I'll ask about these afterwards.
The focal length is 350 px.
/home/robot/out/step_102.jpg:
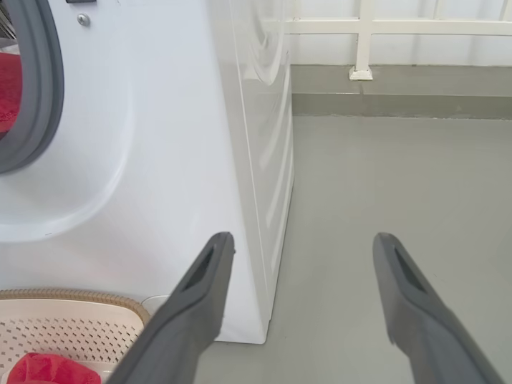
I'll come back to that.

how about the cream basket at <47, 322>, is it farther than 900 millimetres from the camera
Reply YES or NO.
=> NO
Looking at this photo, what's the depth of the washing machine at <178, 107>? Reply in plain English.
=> Roughly 291 millimetres.
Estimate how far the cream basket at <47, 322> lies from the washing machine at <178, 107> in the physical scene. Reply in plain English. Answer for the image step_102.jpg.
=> My estimate is 391 millimetres.
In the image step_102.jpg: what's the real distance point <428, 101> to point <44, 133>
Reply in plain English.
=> Around 1013 millimetres, point to point.
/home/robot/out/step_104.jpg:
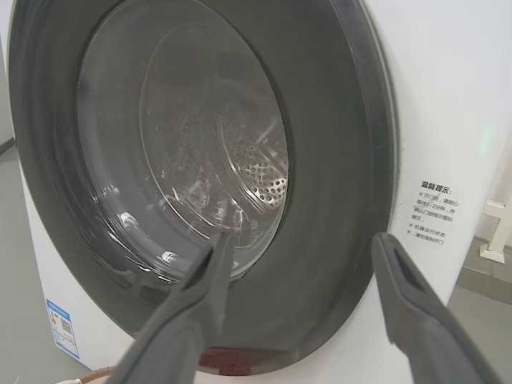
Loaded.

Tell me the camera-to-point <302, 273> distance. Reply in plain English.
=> Maybe 303 millimetres.
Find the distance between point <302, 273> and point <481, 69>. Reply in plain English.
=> It comes to 205 millimetres.
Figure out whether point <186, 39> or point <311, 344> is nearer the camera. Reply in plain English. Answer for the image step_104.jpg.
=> Point <311, 344> is closest.
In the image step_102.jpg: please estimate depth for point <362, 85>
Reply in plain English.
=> I'd say 1120 millimetres.
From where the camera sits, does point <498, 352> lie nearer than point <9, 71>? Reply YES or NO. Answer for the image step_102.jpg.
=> NO
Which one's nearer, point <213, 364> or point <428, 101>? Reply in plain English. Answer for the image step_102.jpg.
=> Point <213, 364>.
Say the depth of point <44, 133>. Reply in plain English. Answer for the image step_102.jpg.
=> Close to 353 millimetres.
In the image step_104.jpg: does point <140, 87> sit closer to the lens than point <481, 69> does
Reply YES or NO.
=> NO
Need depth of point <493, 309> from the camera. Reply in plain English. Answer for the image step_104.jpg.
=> I'd say 932 millimetres.
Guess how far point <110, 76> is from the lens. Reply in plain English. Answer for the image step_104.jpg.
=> About 442 millimetres from the camera.
